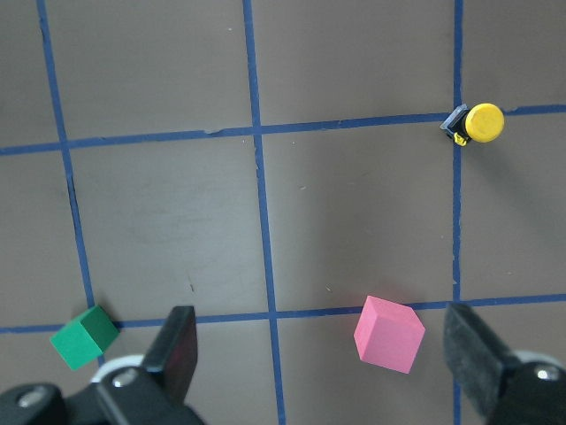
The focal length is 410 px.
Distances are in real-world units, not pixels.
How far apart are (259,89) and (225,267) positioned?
22.4cm

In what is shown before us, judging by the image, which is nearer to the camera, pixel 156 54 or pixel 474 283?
pixel 156 54

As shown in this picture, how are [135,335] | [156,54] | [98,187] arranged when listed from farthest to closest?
[135,335], [98,187], [156,54]

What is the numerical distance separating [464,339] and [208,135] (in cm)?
42.2

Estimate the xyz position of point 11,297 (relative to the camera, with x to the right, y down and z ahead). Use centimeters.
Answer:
(-36.7, 11.5, 54.3)

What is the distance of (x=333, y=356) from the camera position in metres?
0.549

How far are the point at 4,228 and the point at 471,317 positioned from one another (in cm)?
57.8

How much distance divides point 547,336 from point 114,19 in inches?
26.12

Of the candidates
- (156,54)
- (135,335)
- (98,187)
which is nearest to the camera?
(156,54)

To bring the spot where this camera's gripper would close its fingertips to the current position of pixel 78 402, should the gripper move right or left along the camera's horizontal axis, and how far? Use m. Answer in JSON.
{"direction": "left", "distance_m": 0.062}

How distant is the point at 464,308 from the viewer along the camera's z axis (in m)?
0.137

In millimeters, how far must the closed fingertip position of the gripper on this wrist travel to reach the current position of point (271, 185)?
357

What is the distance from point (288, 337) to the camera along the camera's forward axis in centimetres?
54.5

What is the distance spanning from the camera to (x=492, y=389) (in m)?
0.110

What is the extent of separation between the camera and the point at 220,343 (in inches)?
21.62

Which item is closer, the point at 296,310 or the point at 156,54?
the point at 156,54

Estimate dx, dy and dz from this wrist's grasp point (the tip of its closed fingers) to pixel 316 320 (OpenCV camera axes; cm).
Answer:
(2.2, 10.5, 38.1)

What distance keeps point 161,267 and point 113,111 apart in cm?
20.1

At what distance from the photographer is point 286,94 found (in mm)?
487

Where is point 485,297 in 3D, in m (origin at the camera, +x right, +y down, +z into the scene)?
(0.251, 0.111, 0.529)

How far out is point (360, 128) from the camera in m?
0.493

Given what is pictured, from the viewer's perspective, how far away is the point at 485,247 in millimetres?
516

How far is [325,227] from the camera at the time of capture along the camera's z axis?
0.516m

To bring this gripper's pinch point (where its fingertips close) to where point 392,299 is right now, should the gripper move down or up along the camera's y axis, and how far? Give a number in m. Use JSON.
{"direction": "down", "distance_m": 0.075}

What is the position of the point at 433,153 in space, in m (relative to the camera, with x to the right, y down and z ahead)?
(0.172, -0.069, 0.497)

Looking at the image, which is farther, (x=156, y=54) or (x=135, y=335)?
(x=135, y=335)

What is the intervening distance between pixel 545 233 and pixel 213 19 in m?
0.475
